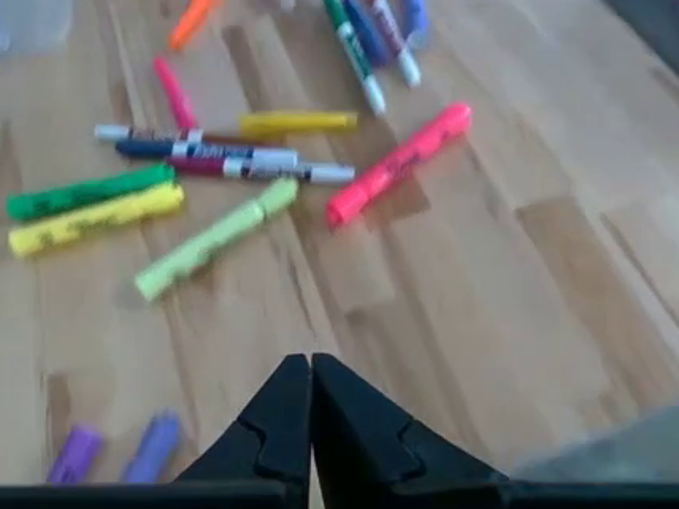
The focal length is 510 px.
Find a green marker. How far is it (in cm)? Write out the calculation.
Location: (38, 205)
Edge pixels: (7, 211), (174, 174)
Span in the image = √((174 − 7)² + (211 − 174)²) = 171 px
True span ≈ 12.3 cm
Depth = focal length × true span ÷ span in the image = 510 × 12.3 ÷ 171 = 36.7 cm
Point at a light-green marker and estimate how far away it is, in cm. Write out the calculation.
Location: (189, 256)
Edge pixels: (140, 290), (296, 183)
Span in the image = √((296 − 140)² + (290 − 183)²) = 189 px
True span ≈ 12.1 cm
Depth = focal length × true span ÷ span in the image = 510 × 12.1 ÷ 189 = 32.7 cm
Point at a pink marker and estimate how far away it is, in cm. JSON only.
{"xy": [180, 102], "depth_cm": 39.3}
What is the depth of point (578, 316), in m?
0.28
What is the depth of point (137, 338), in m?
0.32
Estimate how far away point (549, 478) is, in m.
0.24
